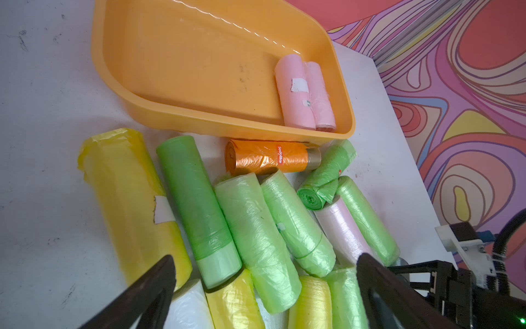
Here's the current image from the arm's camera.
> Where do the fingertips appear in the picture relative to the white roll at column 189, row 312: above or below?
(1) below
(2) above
2
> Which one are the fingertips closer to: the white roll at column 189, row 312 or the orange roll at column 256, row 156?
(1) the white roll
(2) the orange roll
1
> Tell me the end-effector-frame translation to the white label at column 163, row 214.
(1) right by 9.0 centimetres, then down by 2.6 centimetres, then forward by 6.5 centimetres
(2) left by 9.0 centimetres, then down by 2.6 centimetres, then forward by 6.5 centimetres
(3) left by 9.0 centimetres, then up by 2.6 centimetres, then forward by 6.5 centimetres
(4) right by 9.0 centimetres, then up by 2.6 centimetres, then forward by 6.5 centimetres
2
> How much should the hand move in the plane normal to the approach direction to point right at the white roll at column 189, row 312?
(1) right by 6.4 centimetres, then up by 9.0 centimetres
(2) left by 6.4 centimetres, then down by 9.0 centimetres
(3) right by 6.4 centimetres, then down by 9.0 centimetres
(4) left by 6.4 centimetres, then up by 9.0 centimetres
2
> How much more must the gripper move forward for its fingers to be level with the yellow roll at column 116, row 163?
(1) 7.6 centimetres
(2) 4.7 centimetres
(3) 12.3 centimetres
1
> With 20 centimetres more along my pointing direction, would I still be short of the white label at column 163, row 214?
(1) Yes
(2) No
2
